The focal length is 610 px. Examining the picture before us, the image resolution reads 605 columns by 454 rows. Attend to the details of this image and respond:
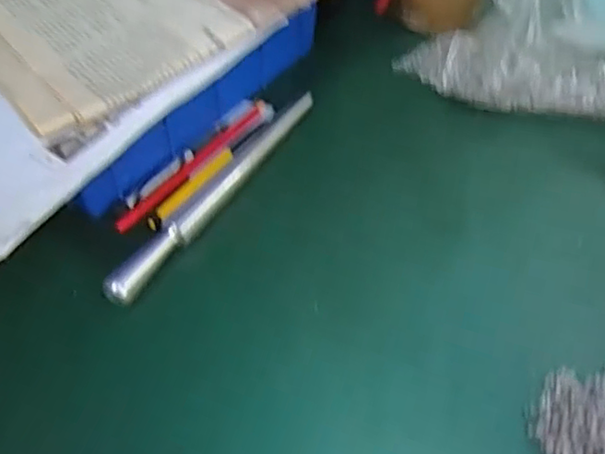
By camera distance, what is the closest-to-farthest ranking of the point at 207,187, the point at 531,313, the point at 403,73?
the point at 531,313
the point at 207,187
the point at 403,73

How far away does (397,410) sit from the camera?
1.221 feet

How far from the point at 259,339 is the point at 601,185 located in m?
0.291

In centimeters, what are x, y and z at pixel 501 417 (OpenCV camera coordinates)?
(11.6, 11.1, 37.0)

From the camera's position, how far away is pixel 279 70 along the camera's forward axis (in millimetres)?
536

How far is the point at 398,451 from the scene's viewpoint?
35.9 cm

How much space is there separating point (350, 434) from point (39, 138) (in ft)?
0.840

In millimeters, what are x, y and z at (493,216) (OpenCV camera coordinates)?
(141, -8, 458)

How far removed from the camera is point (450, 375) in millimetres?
384

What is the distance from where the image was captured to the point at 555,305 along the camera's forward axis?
41.7 cm

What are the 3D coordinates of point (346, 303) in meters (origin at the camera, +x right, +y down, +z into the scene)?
(0.029, 0.050, 0.415)

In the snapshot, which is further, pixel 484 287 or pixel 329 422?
pixel 484 287

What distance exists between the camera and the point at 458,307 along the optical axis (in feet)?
1.351

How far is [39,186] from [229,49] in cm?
15.8

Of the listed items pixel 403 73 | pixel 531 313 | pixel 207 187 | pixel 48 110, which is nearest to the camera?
pixel 48 110

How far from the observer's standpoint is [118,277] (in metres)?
0.398

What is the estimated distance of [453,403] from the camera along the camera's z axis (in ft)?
1.229

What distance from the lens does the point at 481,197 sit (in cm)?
46.9

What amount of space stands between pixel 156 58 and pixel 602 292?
0.339 metres

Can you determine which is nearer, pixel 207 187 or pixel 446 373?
pixel 446 373

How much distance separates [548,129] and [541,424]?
260 millimetres

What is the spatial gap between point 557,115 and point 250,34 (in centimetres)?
28.2

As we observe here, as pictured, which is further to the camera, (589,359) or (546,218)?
(546,218)
